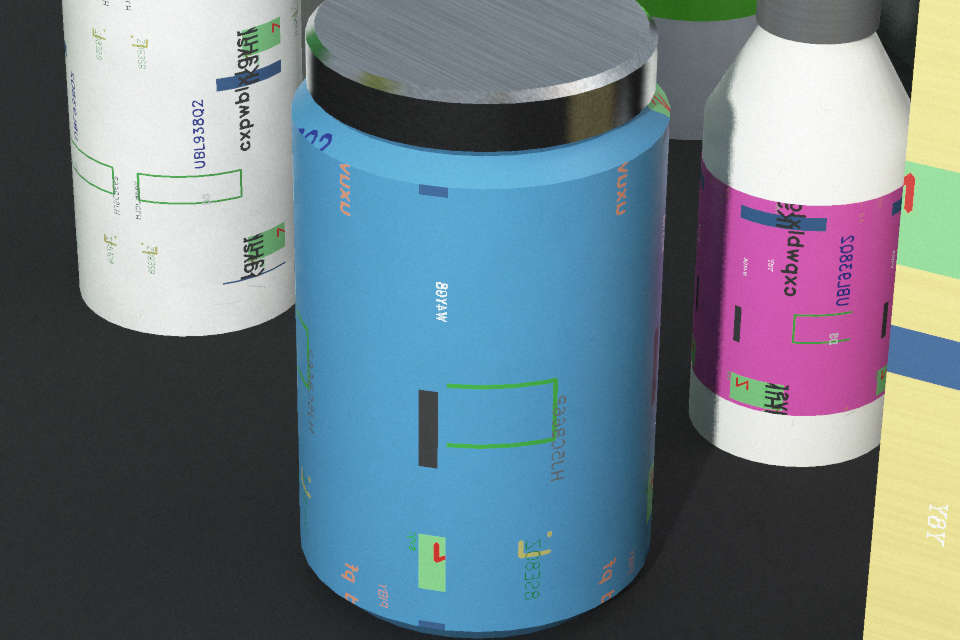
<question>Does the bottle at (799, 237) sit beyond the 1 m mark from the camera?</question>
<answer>No</answer>
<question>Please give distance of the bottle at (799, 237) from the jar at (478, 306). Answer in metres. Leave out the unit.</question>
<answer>0.117</answer>
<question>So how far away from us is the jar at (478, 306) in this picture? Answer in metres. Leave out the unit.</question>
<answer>0.631</answer>
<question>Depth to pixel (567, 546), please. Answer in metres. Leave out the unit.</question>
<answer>0.666</answer>
